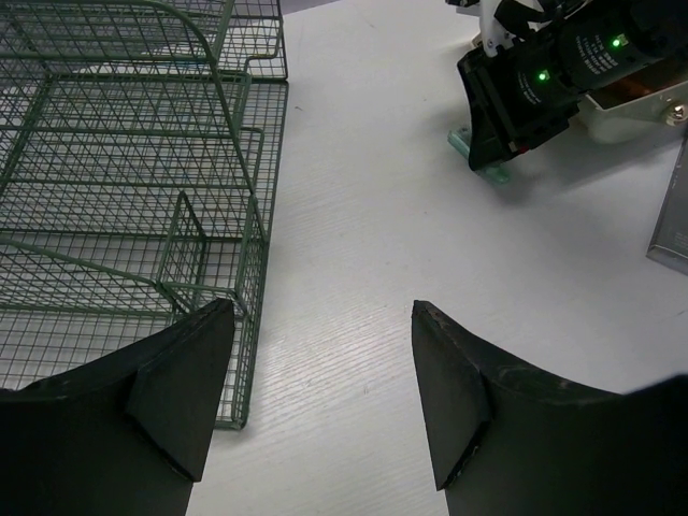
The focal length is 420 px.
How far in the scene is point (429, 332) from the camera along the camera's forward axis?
119mm

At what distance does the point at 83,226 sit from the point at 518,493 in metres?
0.474

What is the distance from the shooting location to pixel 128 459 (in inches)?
3.00

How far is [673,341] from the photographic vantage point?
14.69 inches

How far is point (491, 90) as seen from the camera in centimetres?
35.0

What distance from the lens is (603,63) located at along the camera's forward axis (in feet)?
0.907

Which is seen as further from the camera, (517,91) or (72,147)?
(72,147)

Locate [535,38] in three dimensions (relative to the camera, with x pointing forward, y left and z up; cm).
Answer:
(32.0, -15.3, 17.2)

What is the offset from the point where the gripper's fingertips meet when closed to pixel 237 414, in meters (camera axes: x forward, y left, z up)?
(0.201, 0.077, -0.110)

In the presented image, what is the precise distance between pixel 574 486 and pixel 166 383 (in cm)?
7.8

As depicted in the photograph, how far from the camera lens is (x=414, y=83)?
0.513 m

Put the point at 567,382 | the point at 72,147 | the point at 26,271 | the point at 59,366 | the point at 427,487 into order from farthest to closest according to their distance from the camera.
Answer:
1. the point at 72,147
2. the point at 26,271
3. the point at 59,366
4. the point at 427,487
5. the point at 567,382

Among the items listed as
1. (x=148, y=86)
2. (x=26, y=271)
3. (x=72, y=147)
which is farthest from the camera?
(x=148, y=86)

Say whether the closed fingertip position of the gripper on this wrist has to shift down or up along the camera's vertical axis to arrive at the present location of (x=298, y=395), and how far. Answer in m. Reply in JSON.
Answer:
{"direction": "down", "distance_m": 0.097}

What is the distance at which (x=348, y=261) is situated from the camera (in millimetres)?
413

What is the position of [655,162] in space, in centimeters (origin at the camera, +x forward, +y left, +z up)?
(45.8, -35.1, 10.9)

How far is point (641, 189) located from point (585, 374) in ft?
0.723

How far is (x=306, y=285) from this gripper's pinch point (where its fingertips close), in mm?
254

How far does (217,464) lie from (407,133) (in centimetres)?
38.4

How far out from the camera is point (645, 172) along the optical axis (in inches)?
17.81

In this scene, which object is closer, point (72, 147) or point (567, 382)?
point (567, 382)

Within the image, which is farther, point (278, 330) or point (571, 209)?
point (571, 209)

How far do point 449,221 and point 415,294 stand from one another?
0.290 ft

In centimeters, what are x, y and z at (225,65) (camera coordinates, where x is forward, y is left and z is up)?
(52.5, 13.9, 24.7)

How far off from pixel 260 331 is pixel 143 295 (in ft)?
0.390

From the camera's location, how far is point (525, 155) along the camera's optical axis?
46.4 centimetres

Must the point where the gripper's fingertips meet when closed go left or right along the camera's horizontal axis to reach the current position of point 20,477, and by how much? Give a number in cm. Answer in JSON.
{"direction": "left", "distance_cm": 3.7}
